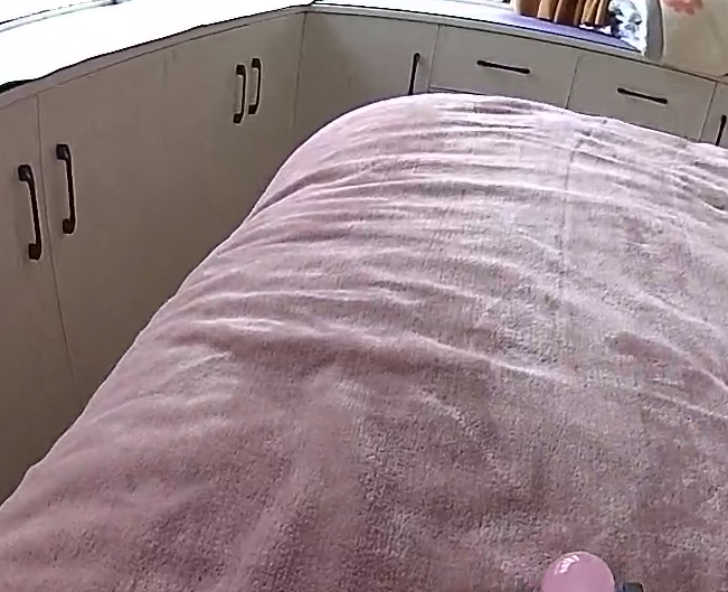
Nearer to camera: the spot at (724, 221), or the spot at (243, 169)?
The spot at (724, 221).
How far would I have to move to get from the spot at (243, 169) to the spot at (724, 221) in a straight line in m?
Approx. 1.17 m.
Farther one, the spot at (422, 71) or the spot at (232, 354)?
The spot at (422, 71).
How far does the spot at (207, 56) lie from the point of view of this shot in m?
Approx. 1.27 m.
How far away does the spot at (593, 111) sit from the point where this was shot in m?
Approx. 1.66 m.
